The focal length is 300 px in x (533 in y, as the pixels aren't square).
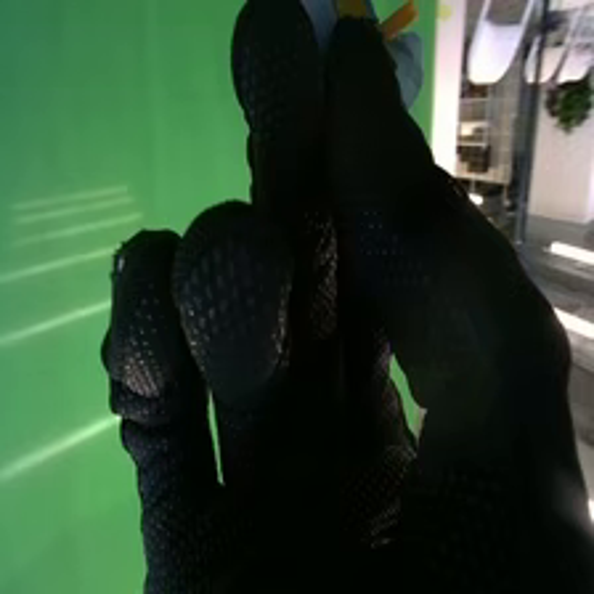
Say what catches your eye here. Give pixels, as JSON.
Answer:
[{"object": "pale blue flower", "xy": [409, 67]}]

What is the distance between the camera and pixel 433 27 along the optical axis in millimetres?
977

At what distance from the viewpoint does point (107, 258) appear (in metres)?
0.628

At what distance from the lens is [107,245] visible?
2.051ft

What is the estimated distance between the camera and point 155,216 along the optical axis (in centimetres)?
66.7
